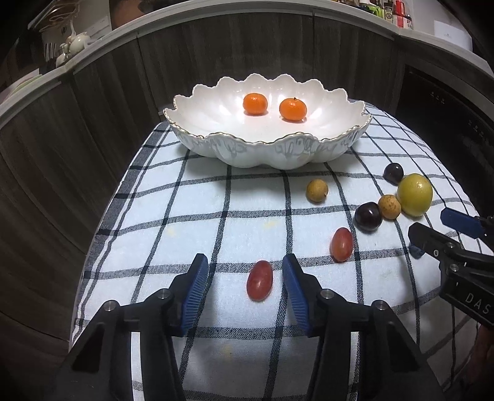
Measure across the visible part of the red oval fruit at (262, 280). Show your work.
True size ≈ 1.8 cm
Edge pixels: (248, 276), (272, 284)
Size in the image = √((272 − 248)² + (284 − 276)²) = 25 px
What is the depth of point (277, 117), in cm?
29.6
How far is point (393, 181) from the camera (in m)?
0.186
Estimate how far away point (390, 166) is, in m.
0.185
